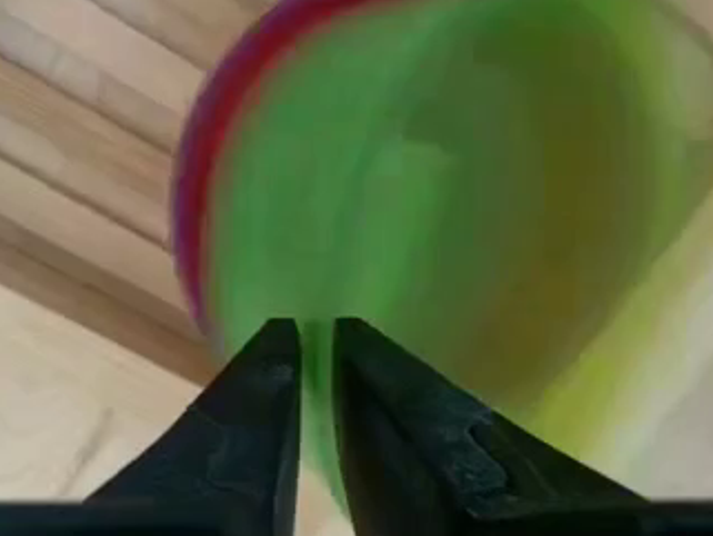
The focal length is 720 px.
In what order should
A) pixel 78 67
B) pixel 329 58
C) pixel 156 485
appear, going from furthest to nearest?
pixel 78 67 → pixel 329 58 → pixel 156 485

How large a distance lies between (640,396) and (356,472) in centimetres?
21.4

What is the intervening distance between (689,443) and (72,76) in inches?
10.31

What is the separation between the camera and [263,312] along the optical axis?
12.9 centimetres

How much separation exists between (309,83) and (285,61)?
1.1cm

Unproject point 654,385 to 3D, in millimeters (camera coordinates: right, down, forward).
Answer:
(109, 43, 284)

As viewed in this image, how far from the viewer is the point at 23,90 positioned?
0.623 feet

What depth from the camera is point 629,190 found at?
0.16 m

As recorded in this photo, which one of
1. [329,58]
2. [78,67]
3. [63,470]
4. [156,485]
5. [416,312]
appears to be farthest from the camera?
[63,470]

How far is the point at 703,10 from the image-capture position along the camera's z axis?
236 mm

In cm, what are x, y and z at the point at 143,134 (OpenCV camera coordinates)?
(-6.3, -3.9, 20.4)

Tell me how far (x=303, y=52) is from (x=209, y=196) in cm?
3.4

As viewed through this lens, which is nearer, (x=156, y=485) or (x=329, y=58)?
(x=156, y=485)

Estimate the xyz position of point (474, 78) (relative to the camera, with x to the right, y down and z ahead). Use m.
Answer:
(0.023, -0.038, 0.145)

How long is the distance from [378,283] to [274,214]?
3.0 centimetres

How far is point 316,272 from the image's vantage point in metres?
0.12

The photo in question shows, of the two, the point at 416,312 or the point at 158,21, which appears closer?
the point at 416,312

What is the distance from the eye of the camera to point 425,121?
14.5 cm

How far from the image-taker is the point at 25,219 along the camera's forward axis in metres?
0.20

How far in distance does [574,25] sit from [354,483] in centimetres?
9.9

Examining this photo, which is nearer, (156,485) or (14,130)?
(156,485)

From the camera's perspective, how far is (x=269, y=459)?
0.06m

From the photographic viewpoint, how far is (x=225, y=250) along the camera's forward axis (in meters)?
0.14
